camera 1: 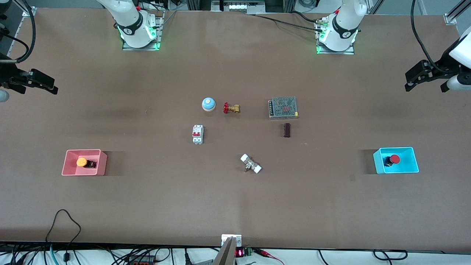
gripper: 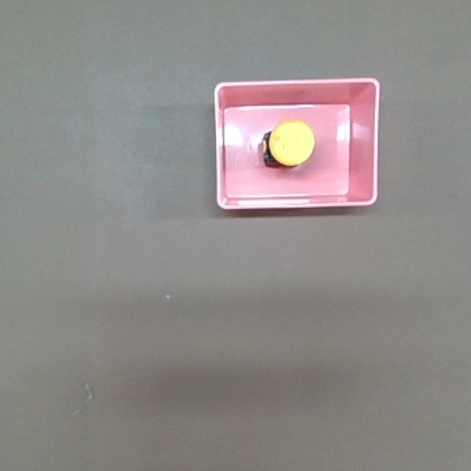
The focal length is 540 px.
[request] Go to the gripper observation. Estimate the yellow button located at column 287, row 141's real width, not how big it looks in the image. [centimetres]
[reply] 4 cm
